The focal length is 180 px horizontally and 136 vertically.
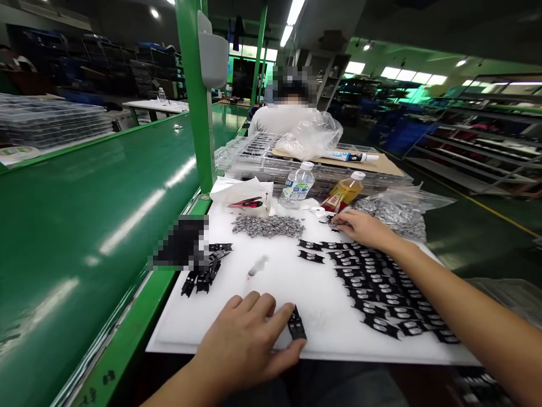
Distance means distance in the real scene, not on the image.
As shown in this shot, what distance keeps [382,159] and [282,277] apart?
630mm

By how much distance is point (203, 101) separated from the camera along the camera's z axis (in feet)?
1.180

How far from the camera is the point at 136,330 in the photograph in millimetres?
245

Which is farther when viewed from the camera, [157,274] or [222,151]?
[222,151]

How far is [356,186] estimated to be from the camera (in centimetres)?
51.5

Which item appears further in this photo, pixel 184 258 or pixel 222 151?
pixel 222 151

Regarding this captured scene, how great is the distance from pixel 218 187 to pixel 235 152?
0.625 ft

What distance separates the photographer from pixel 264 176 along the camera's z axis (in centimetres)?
59.2

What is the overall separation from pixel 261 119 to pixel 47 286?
2463 mm

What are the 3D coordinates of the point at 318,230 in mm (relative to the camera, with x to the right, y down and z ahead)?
(122, 94, 485)

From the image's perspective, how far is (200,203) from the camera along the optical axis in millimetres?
517

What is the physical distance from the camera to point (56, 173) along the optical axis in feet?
2.415

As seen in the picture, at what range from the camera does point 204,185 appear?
50.4 cm

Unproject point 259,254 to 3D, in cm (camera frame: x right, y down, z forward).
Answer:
(-2.7, 14.4, 37.9)

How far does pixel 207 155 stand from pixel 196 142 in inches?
1.89

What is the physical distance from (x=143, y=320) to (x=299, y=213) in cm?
43.7

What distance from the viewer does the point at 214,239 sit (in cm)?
39.1

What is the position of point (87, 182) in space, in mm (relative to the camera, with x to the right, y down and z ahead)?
(-1015, -153, 918)

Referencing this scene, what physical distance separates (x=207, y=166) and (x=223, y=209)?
0.527 ft

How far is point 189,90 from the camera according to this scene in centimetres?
33.7
